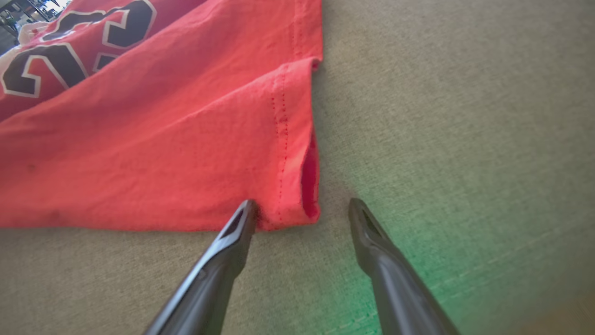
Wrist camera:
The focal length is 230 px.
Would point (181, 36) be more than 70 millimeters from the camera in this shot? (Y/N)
Y

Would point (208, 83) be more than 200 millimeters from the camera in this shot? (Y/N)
N

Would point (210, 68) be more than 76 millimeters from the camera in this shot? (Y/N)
Y

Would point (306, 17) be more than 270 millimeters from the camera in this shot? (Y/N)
N

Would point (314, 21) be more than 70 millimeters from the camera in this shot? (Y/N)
Y

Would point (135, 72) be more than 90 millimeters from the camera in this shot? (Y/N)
Y

